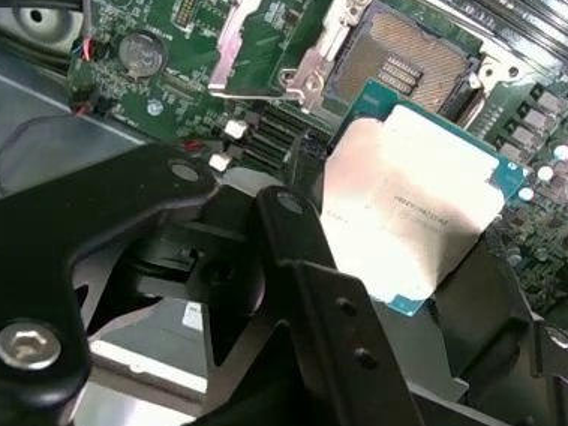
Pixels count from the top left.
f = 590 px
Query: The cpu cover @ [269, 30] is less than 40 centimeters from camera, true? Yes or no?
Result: Yes
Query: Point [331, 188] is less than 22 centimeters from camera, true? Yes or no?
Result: Yes
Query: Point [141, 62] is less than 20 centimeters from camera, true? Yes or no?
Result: No
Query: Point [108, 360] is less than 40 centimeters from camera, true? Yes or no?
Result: Yes
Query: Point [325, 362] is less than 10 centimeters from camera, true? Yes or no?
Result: Yes
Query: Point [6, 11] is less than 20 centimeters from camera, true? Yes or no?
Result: No
